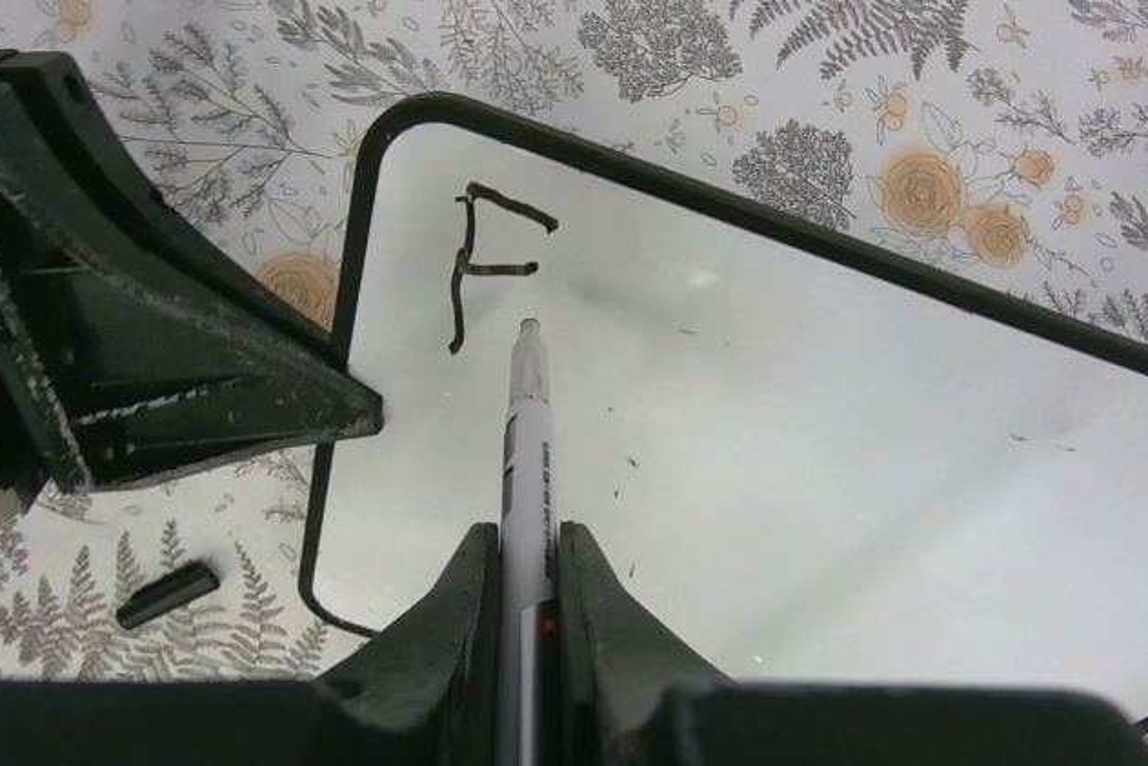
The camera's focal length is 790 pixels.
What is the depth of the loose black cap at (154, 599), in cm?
32.5
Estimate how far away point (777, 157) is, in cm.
35.8
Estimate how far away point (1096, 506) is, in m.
0.21
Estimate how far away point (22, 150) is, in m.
0.17
